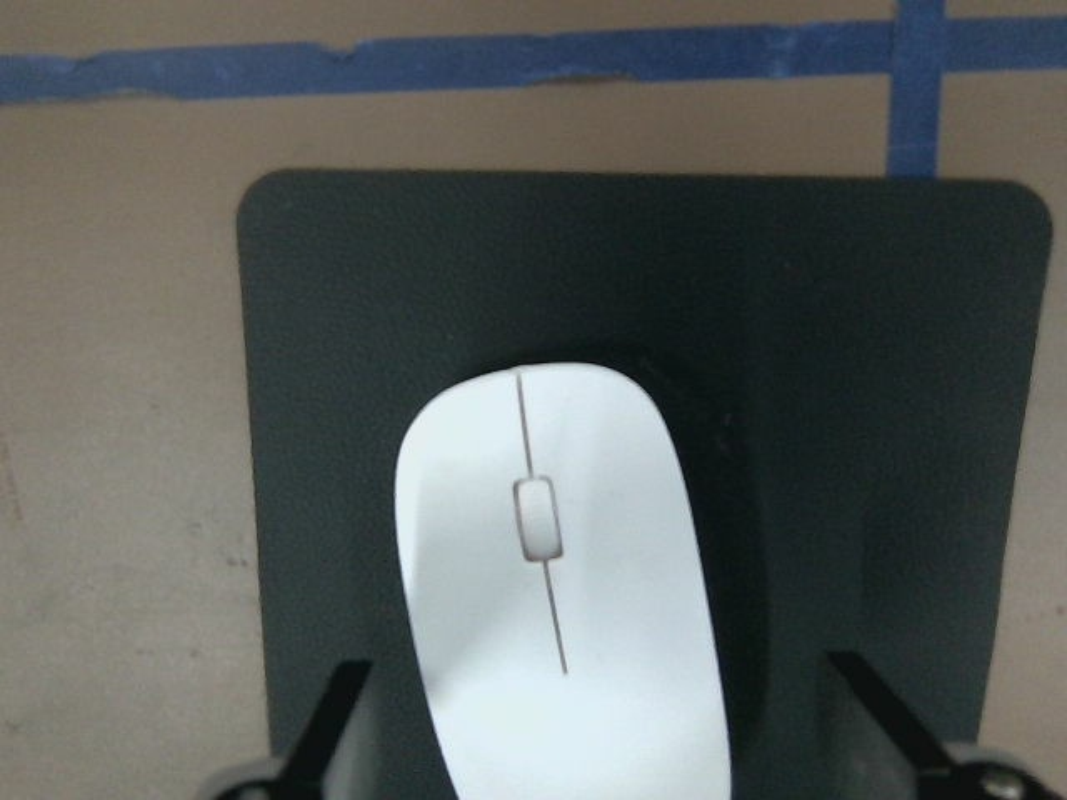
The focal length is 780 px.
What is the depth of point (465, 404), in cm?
15.1
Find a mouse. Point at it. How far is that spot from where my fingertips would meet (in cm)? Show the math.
Where the fingertips would meet: pixel (593, 679), depth ≈ 16.0 cm
Mouse: pixel (554, 575), depth ≈ 14.8 cm
Forward = object depth - fingertip depth = 14.8 - 16.0 = -1.2 cm
Right of the fingertips ≈ -0.8 cm
Down from the fingertips ≈ -2.4 cm
Distance = sqrt(forward^2 + right^2 + down^2) = sqrt((-1.2)^2 + (-0.8)^2 + (-2.4)^2) = 2.8 cm
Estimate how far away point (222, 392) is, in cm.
16.5
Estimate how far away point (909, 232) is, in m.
0.155
